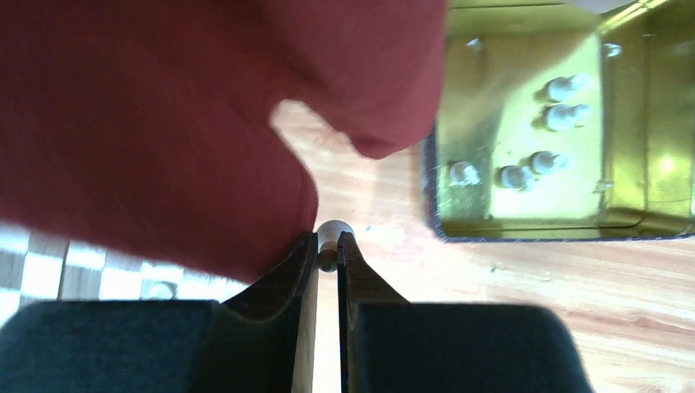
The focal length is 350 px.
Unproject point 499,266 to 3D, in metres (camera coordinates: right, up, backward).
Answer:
(0.122, -0.056, -0.275)

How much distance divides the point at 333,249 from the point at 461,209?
17.9 cm

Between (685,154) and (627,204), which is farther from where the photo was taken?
(627,204)

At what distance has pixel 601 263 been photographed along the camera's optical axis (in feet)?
0.89

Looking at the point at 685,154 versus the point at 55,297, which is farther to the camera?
the point at 55,297

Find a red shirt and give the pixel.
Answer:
[147, 107]

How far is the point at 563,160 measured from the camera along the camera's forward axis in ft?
0.85

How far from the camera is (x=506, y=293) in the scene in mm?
276

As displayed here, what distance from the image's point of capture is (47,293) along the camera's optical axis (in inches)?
10.31

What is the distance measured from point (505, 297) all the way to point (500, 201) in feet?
0.25

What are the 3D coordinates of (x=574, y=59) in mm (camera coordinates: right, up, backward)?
(173, 101, -262)

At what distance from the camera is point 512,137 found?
0.27 metres

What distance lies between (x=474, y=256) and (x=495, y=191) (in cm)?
5.3

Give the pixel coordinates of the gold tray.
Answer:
(508, 91)

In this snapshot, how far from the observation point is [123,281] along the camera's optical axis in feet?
0.85

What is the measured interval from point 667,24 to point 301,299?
322mm

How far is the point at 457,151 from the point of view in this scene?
0.881 feet

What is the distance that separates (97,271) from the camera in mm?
260
